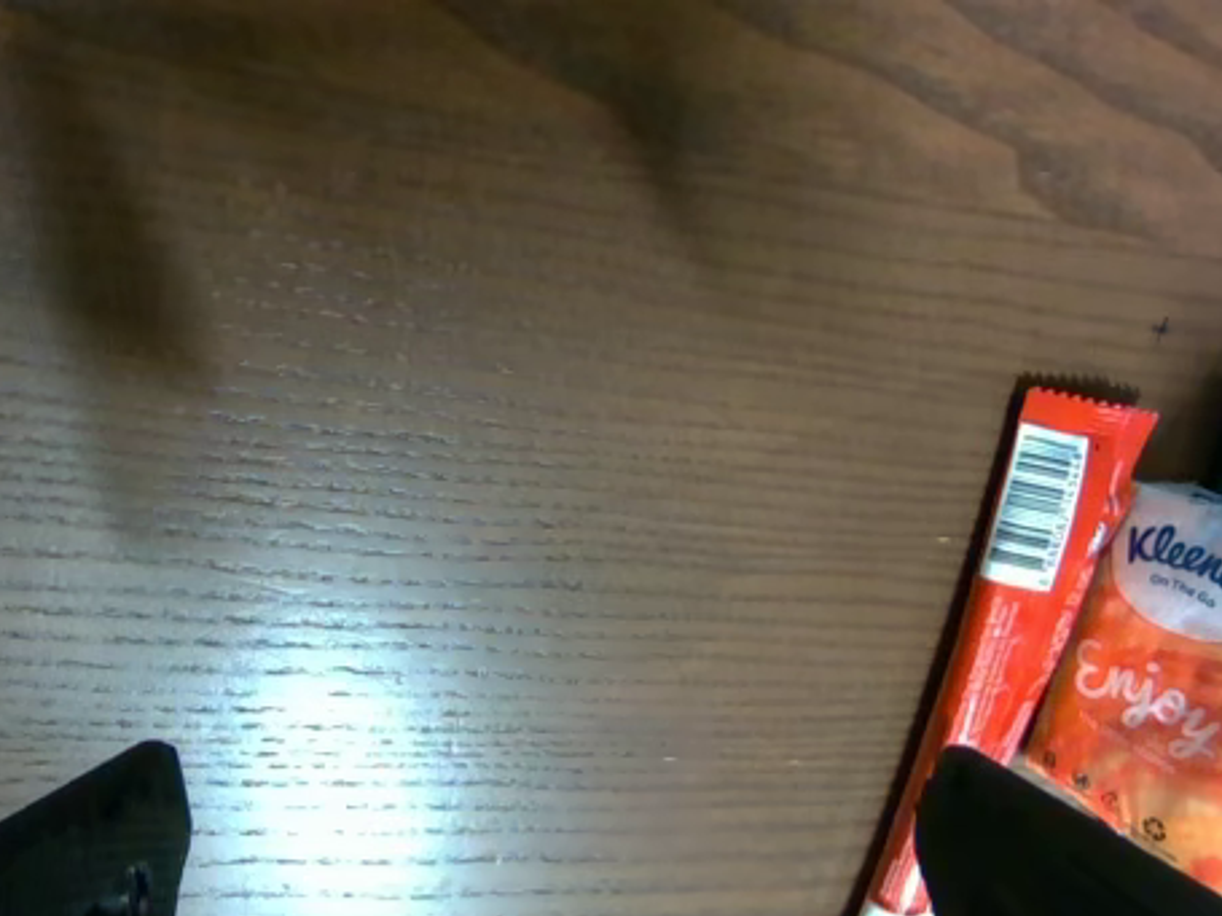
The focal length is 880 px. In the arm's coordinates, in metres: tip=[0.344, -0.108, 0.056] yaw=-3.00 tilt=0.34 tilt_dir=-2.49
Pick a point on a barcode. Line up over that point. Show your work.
Barcode: at (1048, 498)
Where the gripper would land: (432, 569)
Error right in the image ≈ 0.125 m
Error up in the image ≈ 0.007 m
Image right, in the arm's axes = (cos(yaw), sin(yaw)) = (cos(-3.00), sin(-3.00)) = (-0.990, -0.141)
Image up, in the arm's axes = (-sin(yaw), cos(yaw)) = (0.141, -0.990)
Move = error right · image right + error up · image up = 0.125 · (-0.990, -0.141) + 0.007 · (0.141, -0.990) = (-0.123, -0.025) m
New position = tip + move = (0.344, -0.108) + (-0.123, -0.025) = (0.221, -0.133) m
Length of the move = √((-0.123)² + (-0.025)²) = 0.126 m
Already lined up (within 0.02 m)? 0.126 ≥ 0.02, so no
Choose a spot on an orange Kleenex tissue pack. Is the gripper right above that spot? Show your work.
Orange Kleenex tissue pack: at (1185, 675)
Where the gripper would land: (432, 569)
Error right in the image ≈ 0.143 m
Error up in the image ≈ -0.023 m
Image right, in the arm's axes = (cos(yaw), sin(yaw)) = (cos(-3.00), sin(-3.00)) = (-0.990, -0.141)
Image up, in the arm's axes = (-sin(yaw), cos(yaw)) = (0.141, -0.990)
Move = error right · image right + error up · image up = 0.143 · (-0.990, -0.141) + (-0.023) · (0.141, -0.990) = (-0.145, 0.003) m
New position = tip + move = (0.344, -0.108) + (-0.145, 0.003) = (0.199, -0.105) m
Length of the move = √((-0.145)² + 0.003²) = 0.145 m
Lined up (within 0.02 m)? 0.145 ≥ 0.02, so no
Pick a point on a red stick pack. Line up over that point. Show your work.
Red stick pack: at (1024, 619)
Where the gripper would land: (432, 569)
Error right in the image ≈ 0.124 m
Error up in the image ≈ -0.020 m
Image right, in the arm's axes = (cos(yaw), sin(yaw)) = (cos(-3.00), sin(-3.00)) = (-0.990, -0.141)
Image up, in the arm's axes = (-sin(yaw), cos(yaw)) = (0.141, -0.990)
Move = error right · image right + error up · image up = 0.124 · (-0.990, -0.141) + (-0.020) · (0.141, -0.990) = (-0.126, 0.002) m
New position = tip + move = (0.344, -0.108) + (-0.126, 0.002) = (0.218, -0.106) m
Length of the move = √((-0.126)² + 0.002²) = 0.126 m
Already lined up (within 0.02 m)? 0.126 ≥ 0.02, so no
